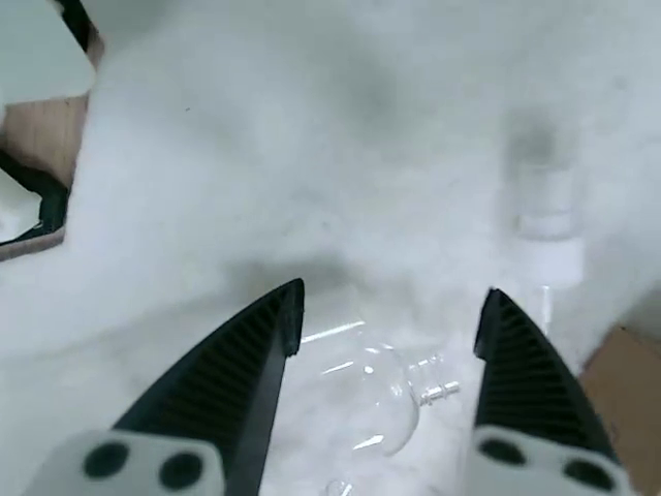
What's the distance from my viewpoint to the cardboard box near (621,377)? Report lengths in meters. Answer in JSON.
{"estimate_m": 0.19}
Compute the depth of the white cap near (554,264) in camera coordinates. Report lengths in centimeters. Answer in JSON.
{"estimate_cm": 17}
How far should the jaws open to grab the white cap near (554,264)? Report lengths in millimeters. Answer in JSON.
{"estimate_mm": 24}
